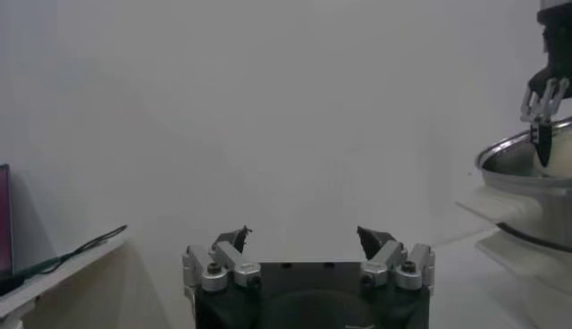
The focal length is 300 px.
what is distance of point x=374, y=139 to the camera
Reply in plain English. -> It's 23.4in away.
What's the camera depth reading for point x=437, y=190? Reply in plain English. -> The depth is 24.1in.
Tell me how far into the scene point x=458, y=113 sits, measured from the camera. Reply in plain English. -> 22.9in, roughly.
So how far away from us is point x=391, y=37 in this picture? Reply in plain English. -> Point x=391, y=37 sits about 22.1in away.
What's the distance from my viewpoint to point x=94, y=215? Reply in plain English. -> Looks like 25.0in.
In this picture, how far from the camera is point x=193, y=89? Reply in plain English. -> The depth is 23.0in.
